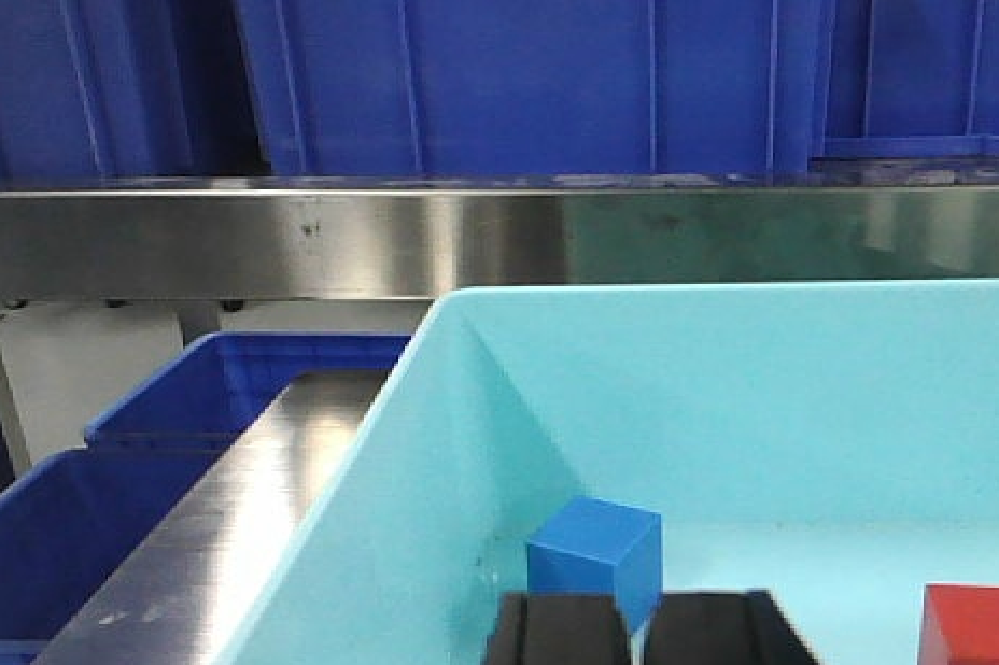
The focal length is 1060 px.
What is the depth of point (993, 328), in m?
0.393
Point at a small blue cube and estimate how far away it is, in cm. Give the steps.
Pixel: (595, 564)
Edges: (541, 528), (663, 583)
Apparent span = sqrt((663 - 541)**2 + (583 - 528)**2) = 134 px
Physical span ~ 4.6 cm
Distance from the camera = focal length * physical span / apparent span = 1060 * 4.6 / 134 = 36.4 cm
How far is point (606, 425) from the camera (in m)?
0.415
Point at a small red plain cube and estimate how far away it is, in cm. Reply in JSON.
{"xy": [997, 640], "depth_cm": 29.6}
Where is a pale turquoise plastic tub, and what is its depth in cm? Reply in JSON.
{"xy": [849, 401], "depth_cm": 40.6}
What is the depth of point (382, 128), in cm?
59.5
